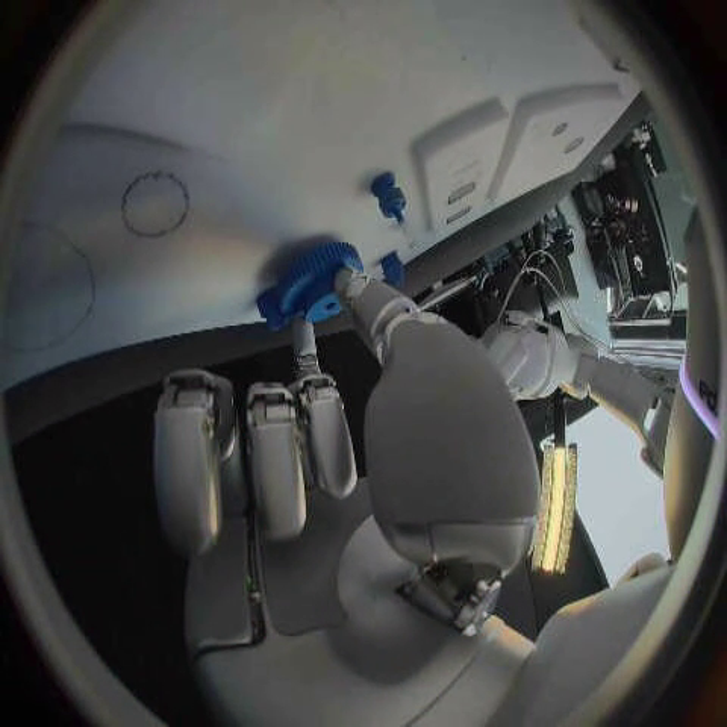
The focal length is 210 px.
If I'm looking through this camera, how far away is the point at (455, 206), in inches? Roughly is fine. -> 5 in
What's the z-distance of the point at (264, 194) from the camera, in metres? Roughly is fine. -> 0.07 m
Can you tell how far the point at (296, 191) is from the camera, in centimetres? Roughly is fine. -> 7 cm
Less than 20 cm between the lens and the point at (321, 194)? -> yes
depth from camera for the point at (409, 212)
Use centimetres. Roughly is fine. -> 13 cm
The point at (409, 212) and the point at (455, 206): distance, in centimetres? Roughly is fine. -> 4 cm
